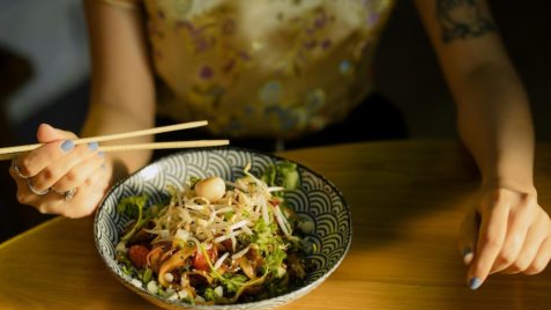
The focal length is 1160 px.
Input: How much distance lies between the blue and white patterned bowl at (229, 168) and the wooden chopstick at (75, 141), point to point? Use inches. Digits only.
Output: 6.2
